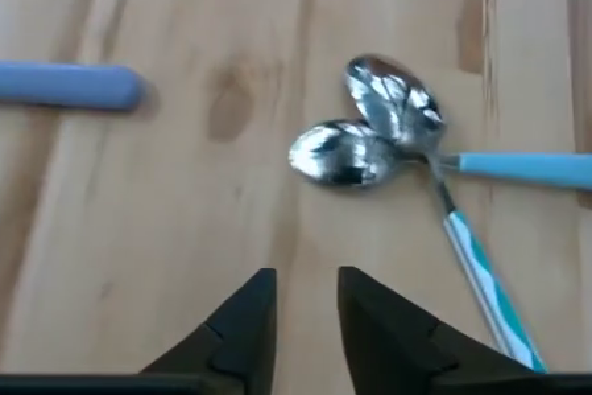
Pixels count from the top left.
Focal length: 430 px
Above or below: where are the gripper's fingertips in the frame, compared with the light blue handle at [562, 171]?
below
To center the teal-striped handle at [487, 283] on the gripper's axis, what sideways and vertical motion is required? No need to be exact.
right: 73 mm and down: 26 mm
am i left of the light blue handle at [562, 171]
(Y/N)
Y
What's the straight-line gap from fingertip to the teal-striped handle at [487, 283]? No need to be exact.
92 mm
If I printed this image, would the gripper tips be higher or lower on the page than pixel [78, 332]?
higher
